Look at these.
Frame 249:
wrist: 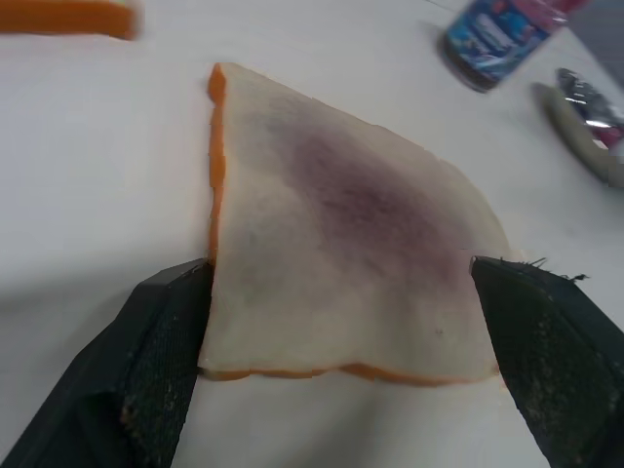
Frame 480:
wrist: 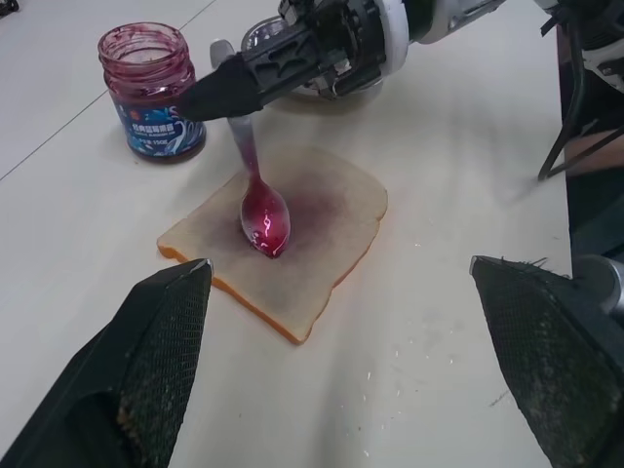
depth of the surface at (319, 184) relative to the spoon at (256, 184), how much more About 1.5 in
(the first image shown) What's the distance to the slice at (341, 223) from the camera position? About 4.7 in
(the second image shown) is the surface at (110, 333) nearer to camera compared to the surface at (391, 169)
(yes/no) Yes
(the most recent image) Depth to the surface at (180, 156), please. About 11.7 in
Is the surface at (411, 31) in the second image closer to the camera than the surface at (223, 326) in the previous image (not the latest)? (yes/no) No
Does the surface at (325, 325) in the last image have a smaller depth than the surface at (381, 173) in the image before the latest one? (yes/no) No
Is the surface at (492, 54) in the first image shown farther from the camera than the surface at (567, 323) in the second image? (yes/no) Yes
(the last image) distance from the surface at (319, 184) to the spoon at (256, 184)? About 2.2 in
